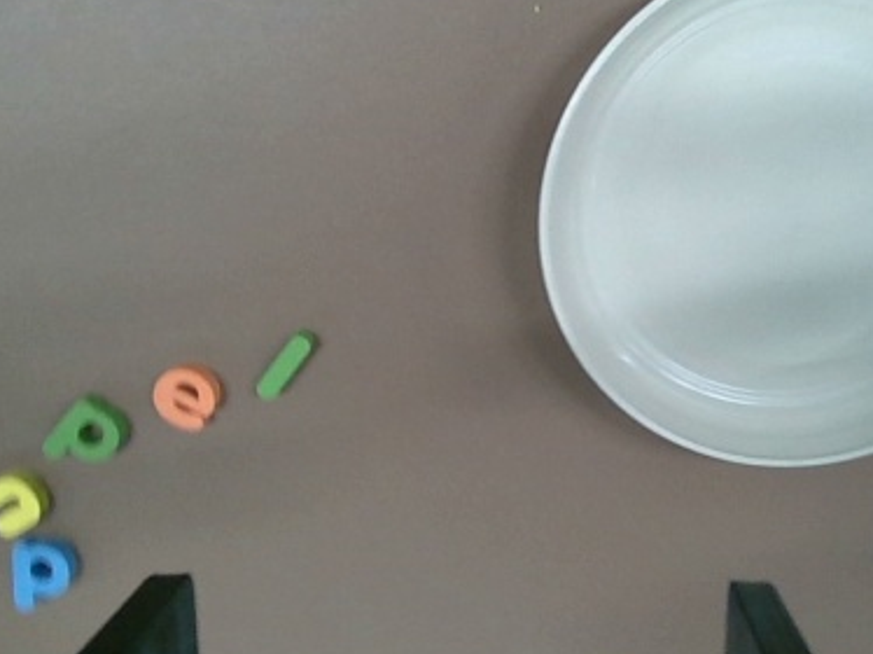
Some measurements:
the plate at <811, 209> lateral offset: Right: 12.2 cm
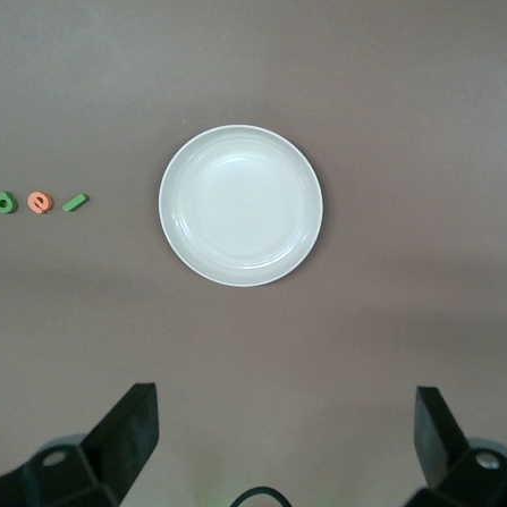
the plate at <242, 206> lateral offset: Left: 8.3 cm
